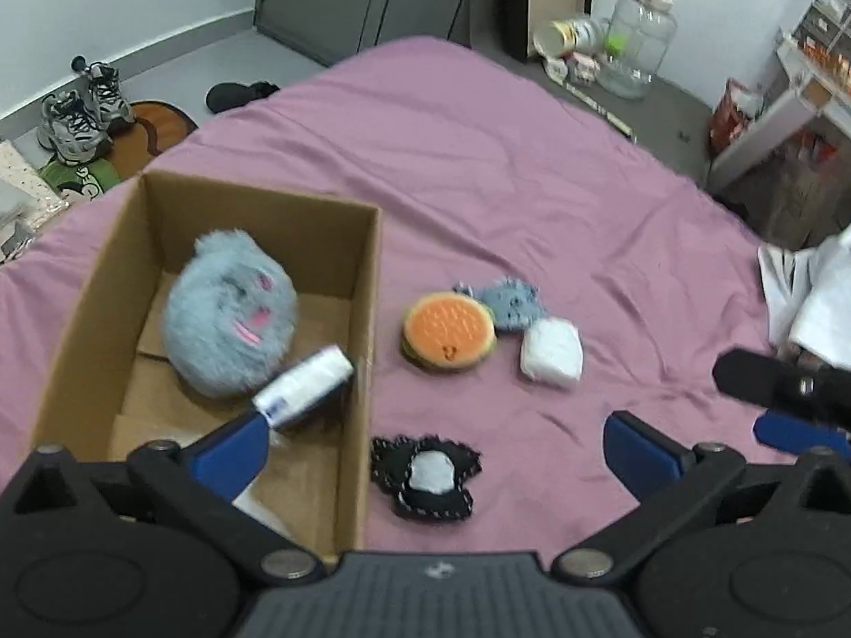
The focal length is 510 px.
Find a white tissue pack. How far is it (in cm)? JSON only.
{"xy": [305, 386], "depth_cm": 23.8}
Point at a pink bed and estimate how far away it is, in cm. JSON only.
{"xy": [512, 167], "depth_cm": 50.9}
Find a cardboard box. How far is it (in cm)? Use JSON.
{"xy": [369, 317], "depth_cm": 24.4}
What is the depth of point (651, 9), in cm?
71.8
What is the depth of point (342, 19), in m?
1.30
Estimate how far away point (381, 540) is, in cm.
26.5
